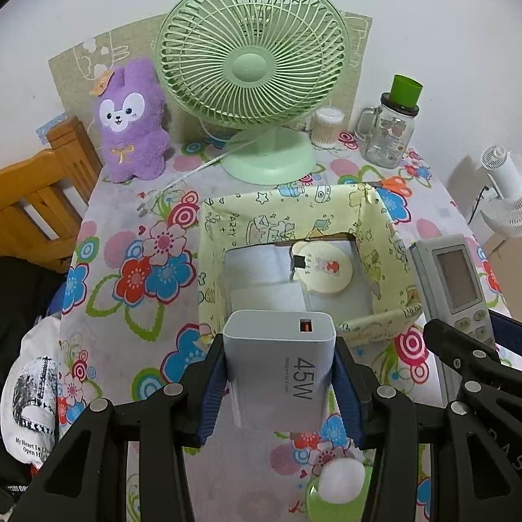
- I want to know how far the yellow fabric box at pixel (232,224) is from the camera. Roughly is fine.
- I'd estimate 0.28 m.
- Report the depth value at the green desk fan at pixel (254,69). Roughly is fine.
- About 0.20 m from the camera.
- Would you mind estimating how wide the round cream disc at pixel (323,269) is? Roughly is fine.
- Probably around 0.07 m.
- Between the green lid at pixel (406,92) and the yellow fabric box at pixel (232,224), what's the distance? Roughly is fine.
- That's roughly 0.36 m.
